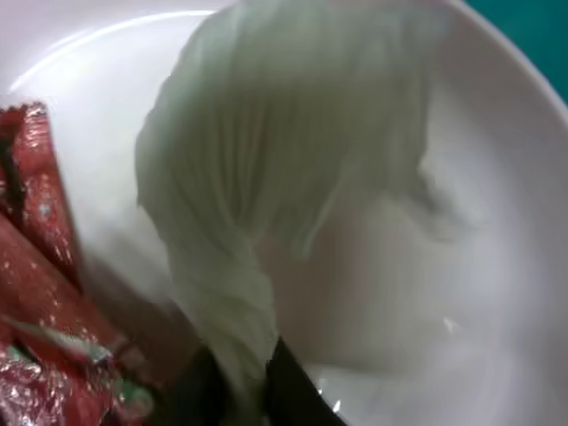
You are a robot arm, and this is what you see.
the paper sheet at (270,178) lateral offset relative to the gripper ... 0.7cm right
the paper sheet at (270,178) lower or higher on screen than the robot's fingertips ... higher
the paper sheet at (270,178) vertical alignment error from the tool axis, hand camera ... 4.0cm up
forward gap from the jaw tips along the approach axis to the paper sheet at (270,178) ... 1.6cm
